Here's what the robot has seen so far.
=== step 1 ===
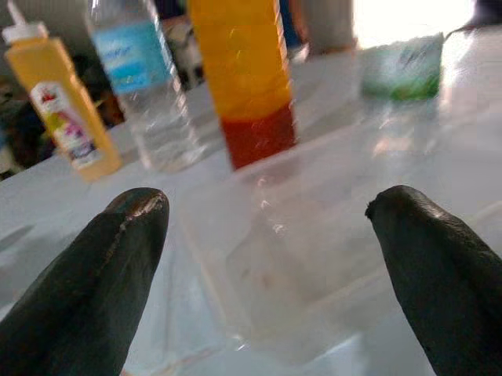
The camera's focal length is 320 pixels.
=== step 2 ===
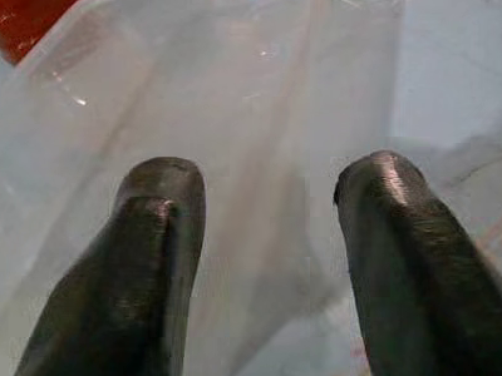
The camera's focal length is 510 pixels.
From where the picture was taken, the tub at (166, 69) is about 243 millimeters away.
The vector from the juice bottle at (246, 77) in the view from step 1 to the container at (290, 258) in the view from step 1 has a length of 131 millimeters.
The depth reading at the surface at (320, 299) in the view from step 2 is 131 millimeters.
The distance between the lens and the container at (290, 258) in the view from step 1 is 183 millimeters.
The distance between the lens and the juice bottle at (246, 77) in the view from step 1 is 230 millimeters.
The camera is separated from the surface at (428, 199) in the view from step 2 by 82 millimeters.
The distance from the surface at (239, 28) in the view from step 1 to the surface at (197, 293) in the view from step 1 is 173 millimeters.
